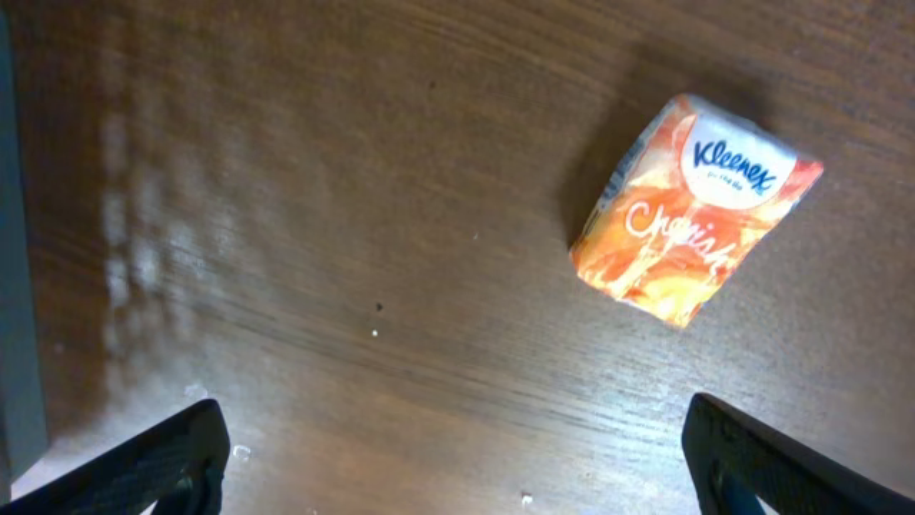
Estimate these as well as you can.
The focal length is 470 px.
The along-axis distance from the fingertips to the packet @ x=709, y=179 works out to 8.4 cm.
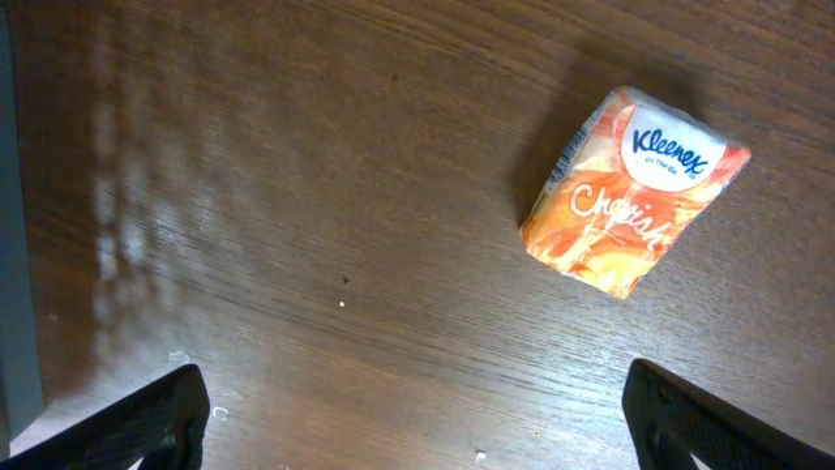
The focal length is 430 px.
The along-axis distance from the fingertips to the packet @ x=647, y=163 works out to 8.4 cm.
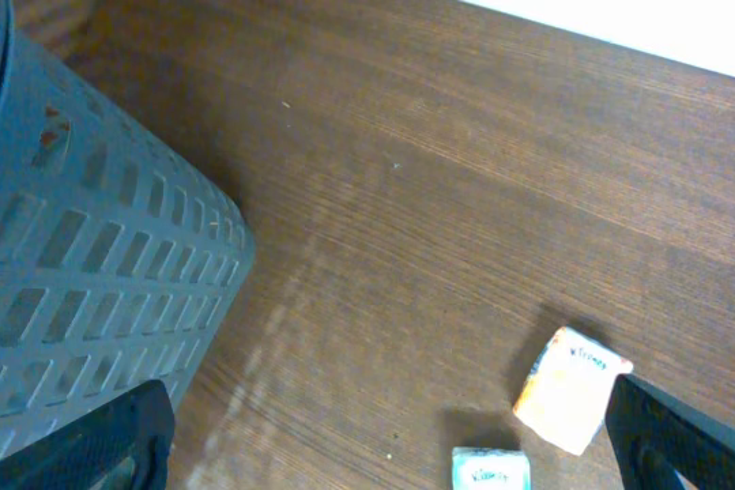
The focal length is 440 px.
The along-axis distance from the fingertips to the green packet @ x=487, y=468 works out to 14.1 cm.
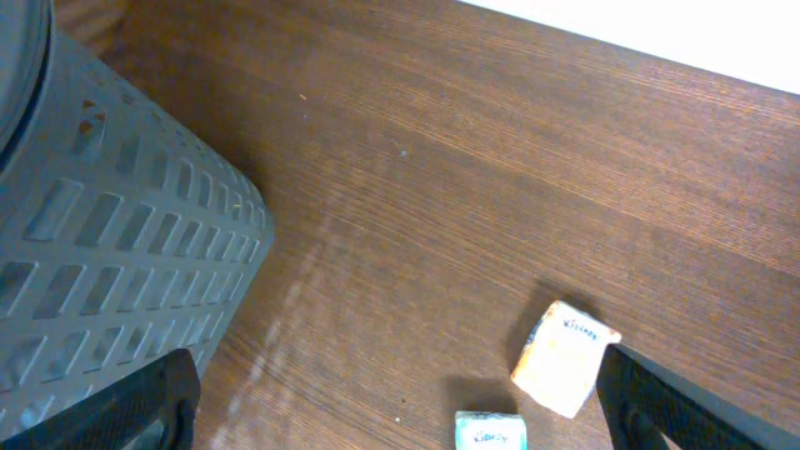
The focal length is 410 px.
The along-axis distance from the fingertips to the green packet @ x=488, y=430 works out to 14.1 cm.
